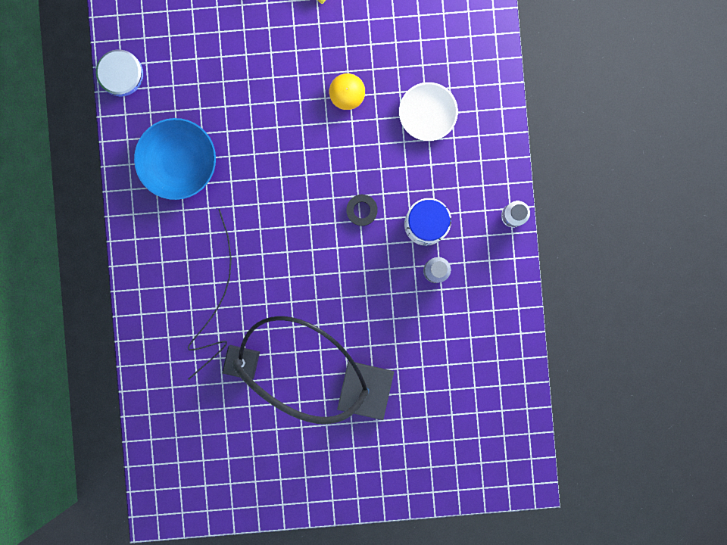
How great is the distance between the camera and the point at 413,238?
2507 mm

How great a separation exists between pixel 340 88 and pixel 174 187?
1.203ft

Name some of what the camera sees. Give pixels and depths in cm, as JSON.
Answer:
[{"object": "bottle", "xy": [515, 214], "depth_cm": 251.0}]

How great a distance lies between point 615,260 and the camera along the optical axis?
3362 mm

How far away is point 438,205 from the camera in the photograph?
2.476 m

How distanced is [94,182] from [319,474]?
112.5 cm

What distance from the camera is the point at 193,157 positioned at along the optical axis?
2619 mm

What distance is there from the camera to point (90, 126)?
3.369 metres

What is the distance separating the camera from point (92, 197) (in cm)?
336.6

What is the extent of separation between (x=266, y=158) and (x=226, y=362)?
39.6 centimetres

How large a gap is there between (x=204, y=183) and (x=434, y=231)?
448 millimetres

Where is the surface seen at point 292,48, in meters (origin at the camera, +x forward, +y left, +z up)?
(2.626, 0.135, 0.427)

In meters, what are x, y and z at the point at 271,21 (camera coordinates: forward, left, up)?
(2.627, 0.176, 0.480)

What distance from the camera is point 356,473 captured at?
8.570ft

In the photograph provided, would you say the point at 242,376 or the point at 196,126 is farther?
the point at 196,126

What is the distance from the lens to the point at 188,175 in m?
2.618

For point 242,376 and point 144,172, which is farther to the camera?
point 144,172
